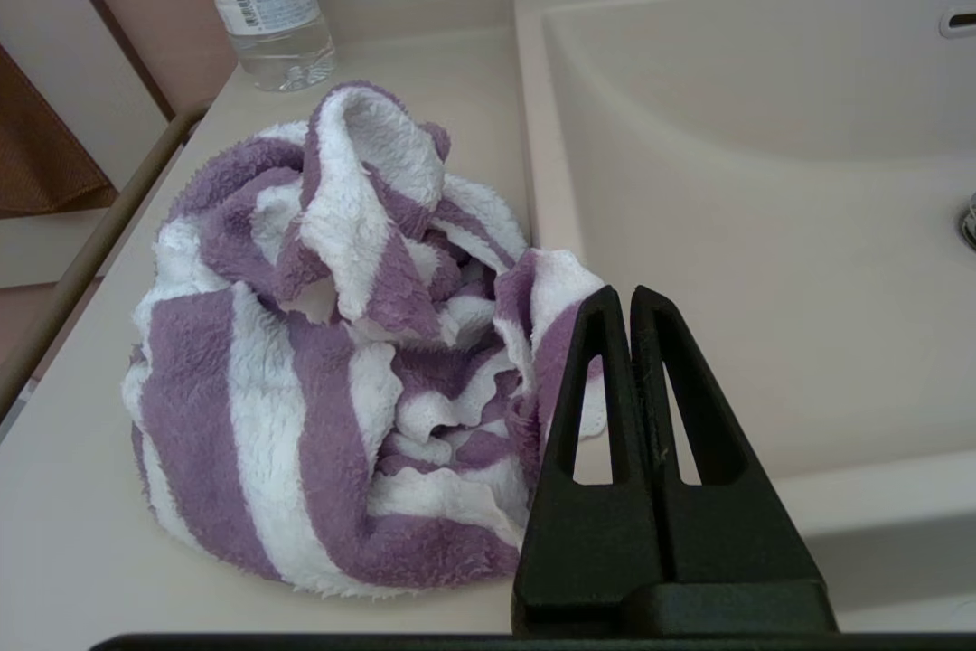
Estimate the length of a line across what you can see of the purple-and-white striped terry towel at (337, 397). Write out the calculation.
Physical size: about 14.4 cm
Endpoints: (281, 579), (421, 125)
Apparent size = sqrt((421 - 281)^2 + (579 - 125)^2) = 475 px
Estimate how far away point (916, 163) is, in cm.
40.0
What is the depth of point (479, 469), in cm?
17.9
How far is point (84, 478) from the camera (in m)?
0.213
